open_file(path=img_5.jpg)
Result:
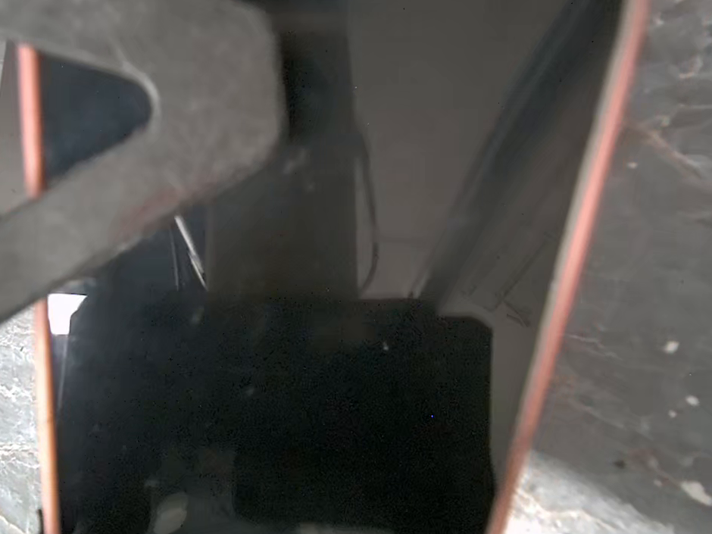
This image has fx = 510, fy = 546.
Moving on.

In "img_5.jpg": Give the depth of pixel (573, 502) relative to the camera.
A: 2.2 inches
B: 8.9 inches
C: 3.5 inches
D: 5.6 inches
D
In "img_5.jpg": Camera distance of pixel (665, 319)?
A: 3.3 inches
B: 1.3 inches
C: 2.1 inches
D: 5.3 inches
D
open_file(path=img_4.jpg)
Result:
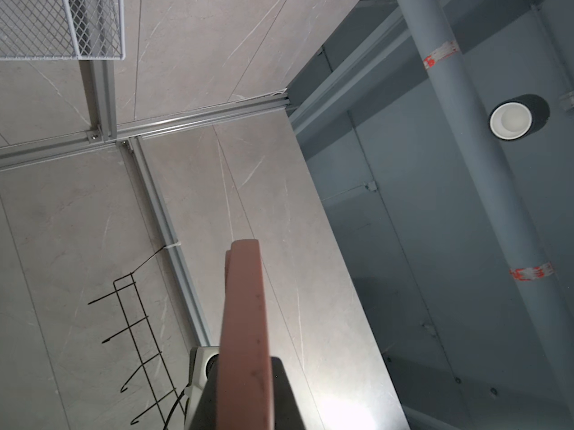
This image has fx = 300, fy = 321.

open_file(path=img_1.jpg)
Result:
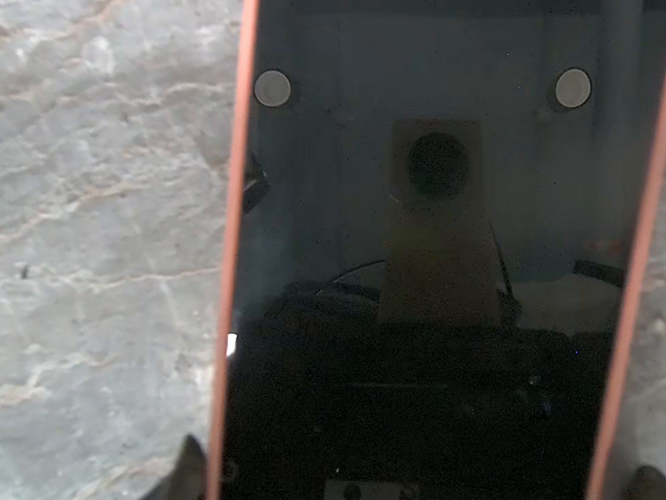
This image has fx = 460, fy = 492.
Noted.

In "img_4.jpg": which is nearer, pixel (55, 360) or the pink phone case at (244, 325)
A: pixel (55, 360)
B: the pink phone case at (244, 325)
B
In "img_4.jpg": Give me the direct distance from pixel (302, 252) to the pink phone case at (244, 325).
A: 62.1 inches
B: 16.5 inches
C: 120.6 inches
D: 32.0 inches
D
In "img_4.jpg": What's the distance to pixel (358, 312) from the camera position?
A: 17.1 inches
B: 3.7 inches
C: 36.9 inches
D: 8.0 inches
C
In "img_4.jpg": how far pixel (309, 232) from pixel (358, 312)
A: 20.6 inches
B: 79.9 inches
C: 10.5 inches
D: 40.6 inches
C
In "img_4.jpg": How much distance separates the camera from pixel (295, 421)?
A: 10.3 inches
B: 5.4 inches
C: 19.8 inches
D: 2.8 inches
D
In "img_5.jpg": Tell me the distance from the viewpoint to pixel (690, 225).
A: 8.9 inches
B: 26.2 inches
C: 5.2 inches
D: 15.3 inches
C
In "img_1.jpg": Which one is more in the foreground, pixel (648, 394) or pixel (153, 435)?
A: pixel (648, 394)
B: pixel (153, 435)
A
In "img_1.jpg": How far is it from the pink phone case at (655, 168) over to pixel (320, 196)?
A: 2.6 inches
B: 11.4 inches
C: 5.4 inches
A
